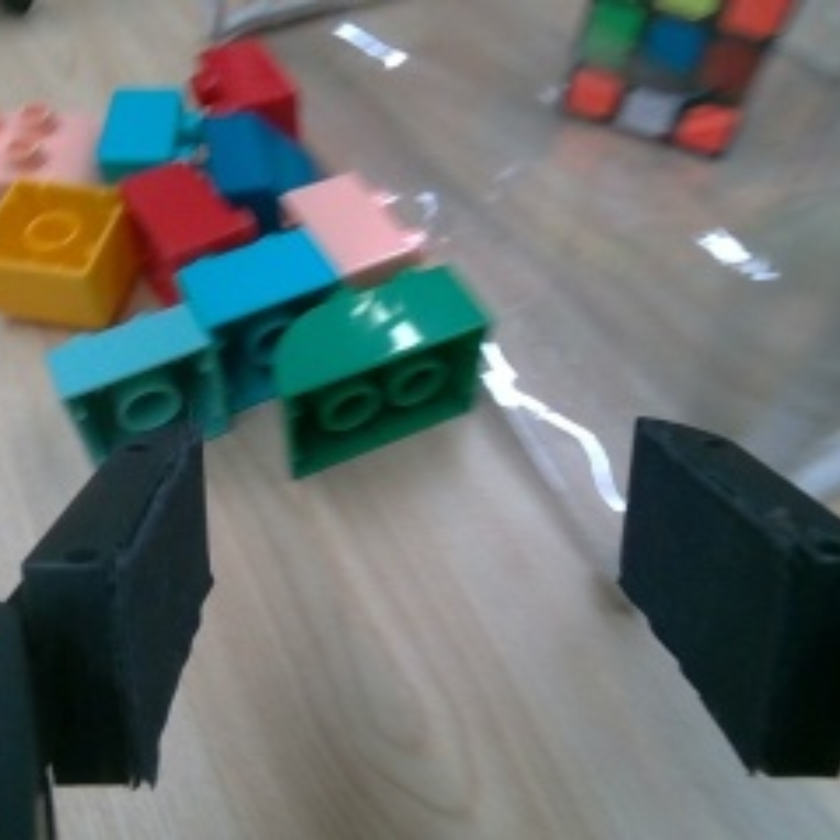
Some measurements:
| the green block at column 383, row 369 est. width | 1.8 in |
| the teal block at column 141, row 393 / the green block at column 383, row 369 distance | 2.0 in |
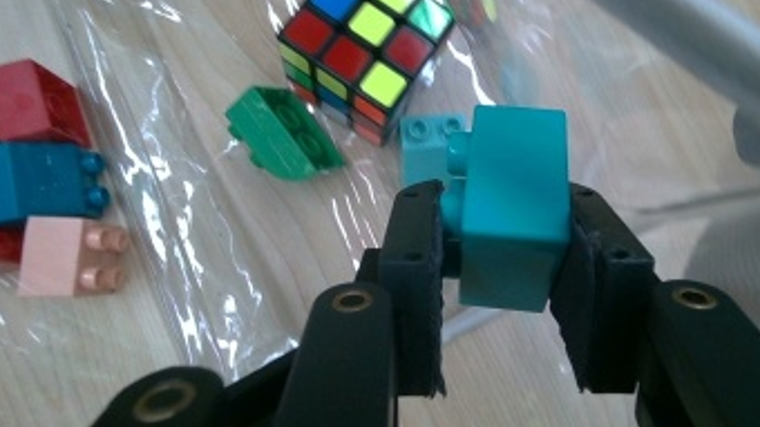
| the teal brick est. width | 0.8 in |
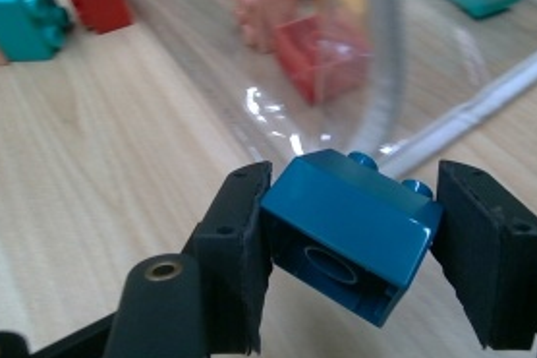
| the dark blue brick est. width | 1.2 in |
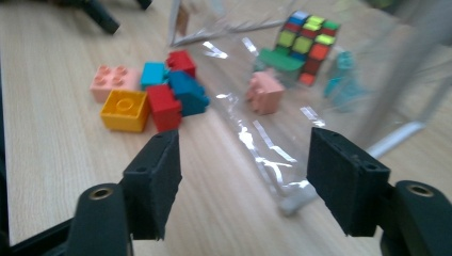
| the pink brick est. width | 1.3 in |
